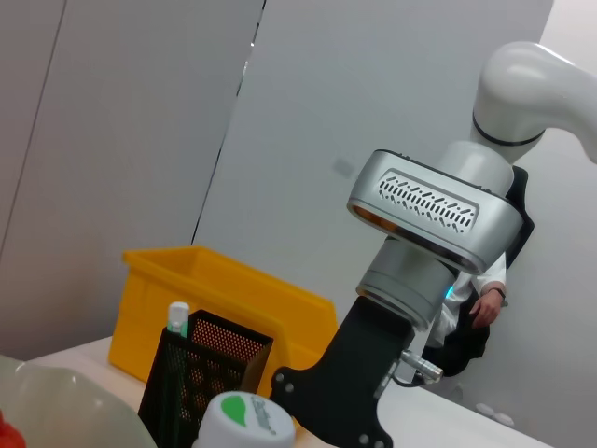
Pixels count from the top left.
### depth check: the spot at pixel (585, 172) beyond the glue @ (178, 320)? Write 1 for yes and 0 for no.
1

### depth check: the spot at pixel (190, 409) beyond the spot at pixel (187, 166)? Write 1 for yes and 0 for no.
0

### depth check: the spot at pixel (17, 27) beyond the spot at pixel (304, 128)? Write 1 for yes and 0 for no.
0

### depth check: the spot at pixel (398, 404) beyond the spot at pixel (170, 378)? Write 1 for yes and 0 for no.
1

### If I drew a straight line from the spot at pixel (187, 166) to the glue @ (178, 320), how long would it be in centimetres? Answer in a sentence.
The spot at pixel (187, 166) and the glue @ (178, 320) are 43.1 centimeters apart.

